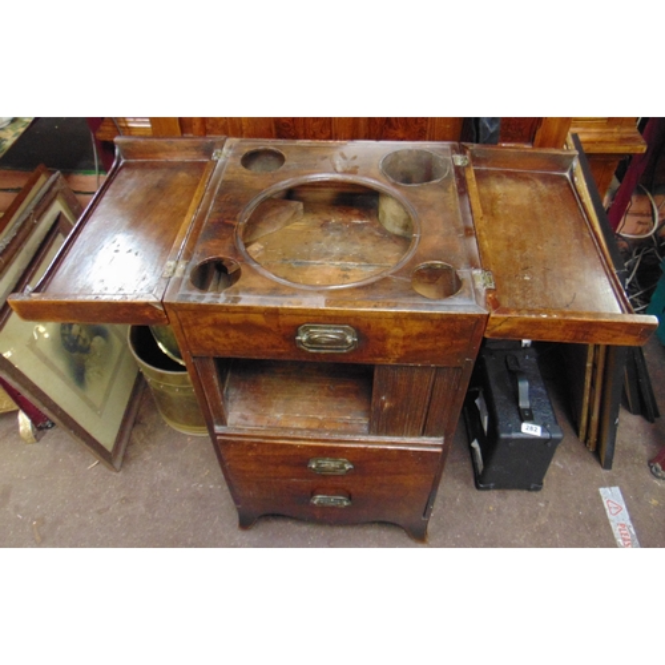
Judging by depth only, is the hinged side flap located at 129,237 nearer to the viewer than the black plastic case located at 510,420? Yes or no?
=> yes
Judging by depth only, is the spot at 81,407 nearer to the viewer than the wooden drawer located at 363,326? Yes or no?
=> no
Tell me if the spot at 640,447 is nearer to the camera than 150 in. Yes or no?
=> yes
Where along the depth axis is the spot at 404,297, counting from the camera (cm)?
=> Around 99.2 cm.
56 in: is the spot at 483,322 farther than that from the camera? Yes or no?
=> no
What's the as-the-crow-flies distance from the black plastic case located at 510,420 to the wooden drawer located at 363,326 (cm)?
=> Just about 58.2 cm.
